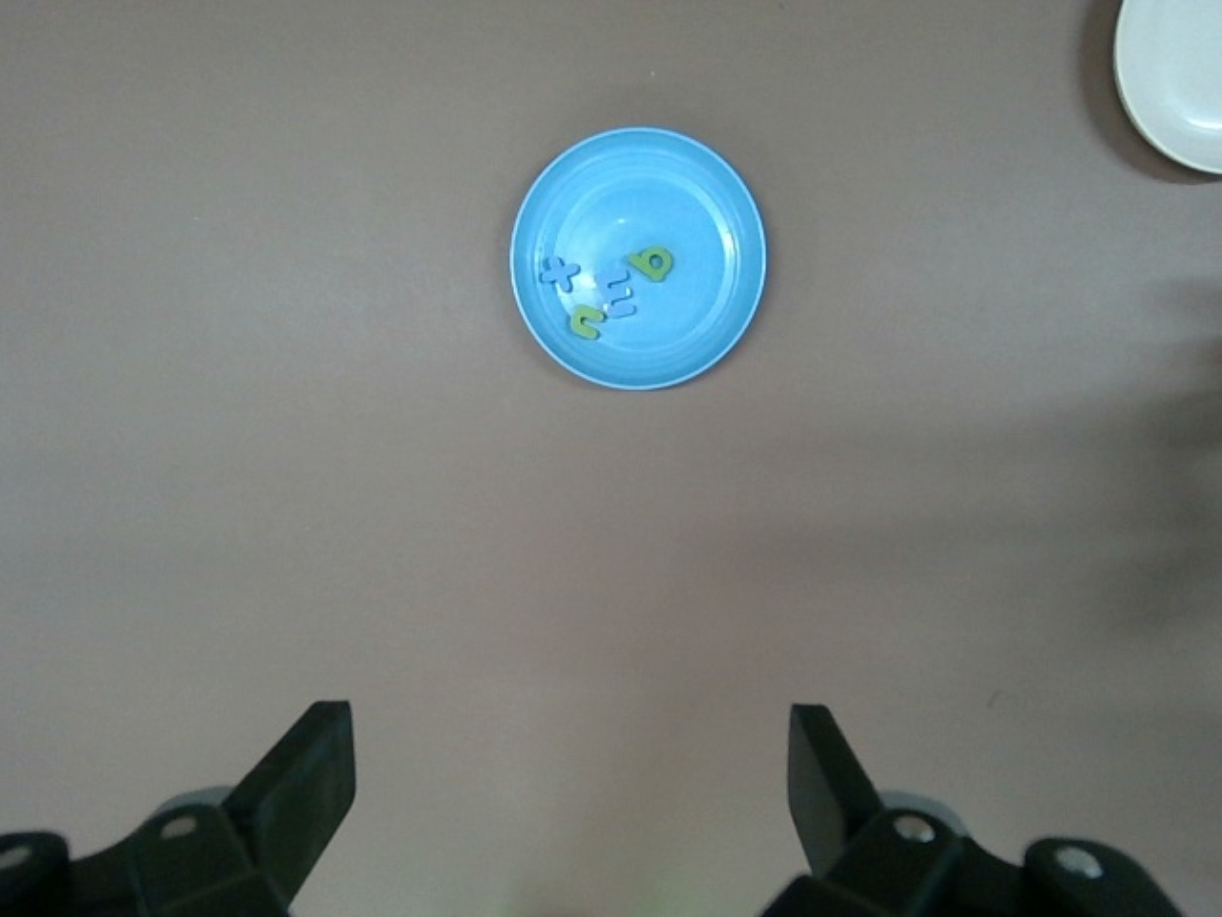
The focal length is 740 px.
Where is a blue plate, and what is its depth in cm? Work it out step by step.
Pixel: (638, 253)
Edges: (637, 128), (637, 388)
Size in pixels = 388 − 128 = 260 px
True size ≈ 19.9 cm
Depth = focal length × true size ÷ size in pixels = 740 × 19.9 ÷ 260 = 56.6 cm
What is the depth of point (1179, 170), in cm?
57.7
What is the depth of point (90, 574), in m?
0.652
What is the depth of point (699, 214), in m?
0.584
